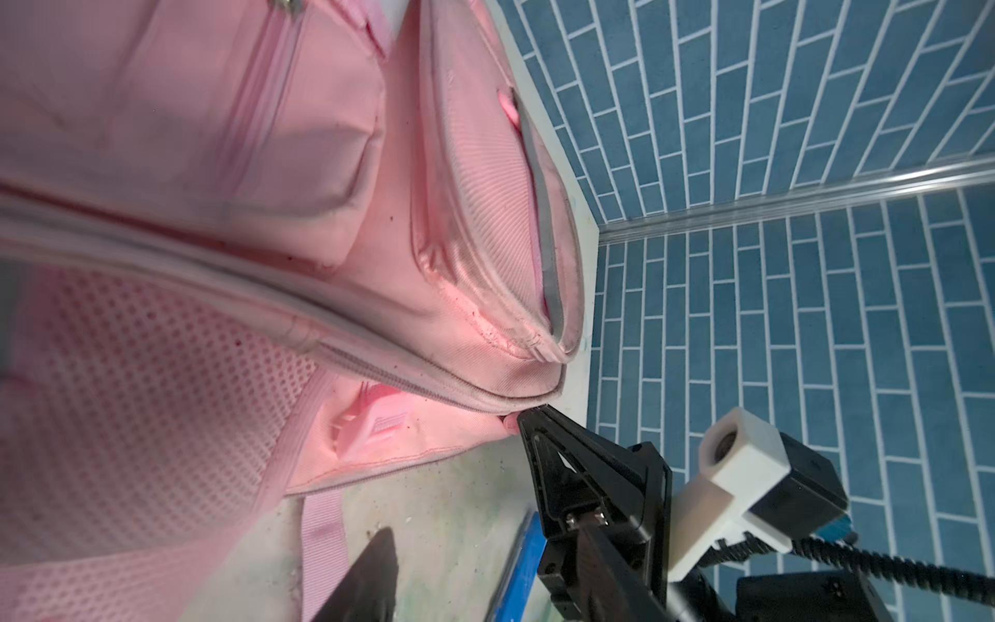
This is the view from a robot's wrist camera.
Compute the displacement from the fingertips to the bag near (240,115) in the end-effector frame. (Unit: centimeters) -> 6.7 centimetres to the left, 9.7 centimetres up and 5.3 centimetres forward
